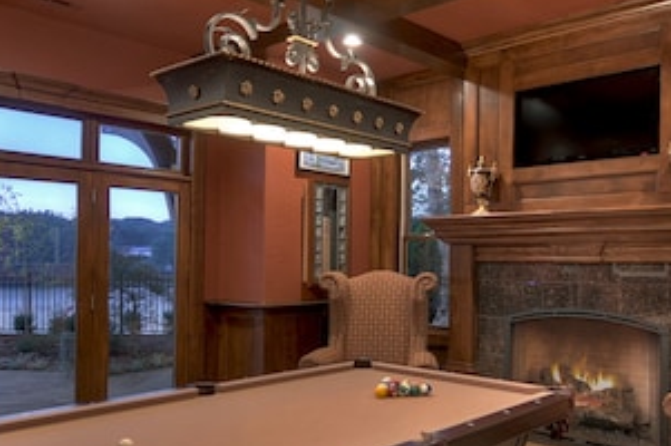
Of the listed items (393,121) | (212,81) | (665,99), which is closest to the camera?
(212,81)

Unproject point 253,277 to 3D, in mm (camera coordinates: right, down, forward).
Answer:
(-703, 451, 5593)

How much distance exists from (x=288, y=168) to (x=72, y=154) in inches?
69.1

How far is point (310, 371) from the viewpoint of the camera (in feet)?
11.8

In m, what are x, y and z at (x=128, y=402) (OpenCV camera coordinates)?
(-0.85, 0.73, 2.72)

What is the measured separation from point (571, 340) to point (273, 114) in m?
3.52

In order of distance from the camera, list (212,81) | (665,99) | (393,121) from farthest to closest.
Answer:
1. (665,99)
2. (393,121)
3. (212,81)

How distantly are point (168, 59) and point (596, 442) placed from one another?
14.4ft

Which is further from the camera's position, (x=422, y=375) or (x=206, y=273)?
(x=206, y=273)

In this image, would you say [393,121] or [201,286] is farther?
[201,286]

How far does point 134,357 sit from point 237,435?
3252 mm

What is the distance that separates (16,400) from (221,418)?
272 cm

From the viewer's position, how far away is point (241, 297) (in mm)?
5679

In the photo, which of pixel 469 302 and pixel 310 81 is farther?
pixel 469 302

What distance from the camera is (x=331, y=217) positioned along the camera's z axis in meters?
6.14

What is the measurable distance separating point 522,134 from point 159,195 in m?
2.96

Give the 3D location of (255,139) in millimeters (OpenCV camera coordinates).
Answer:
(-344, -353, 2798)

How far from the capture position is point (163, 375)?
557cm

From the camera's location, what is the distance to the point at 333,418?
2.68 m

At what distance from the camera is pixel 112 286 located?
5.18 meters

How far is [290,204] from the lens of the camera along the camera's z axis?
5750mm

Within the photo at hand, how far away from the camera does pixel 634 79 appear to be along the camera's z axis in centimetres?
476

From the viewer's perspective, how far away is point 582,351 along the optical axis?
5075mm
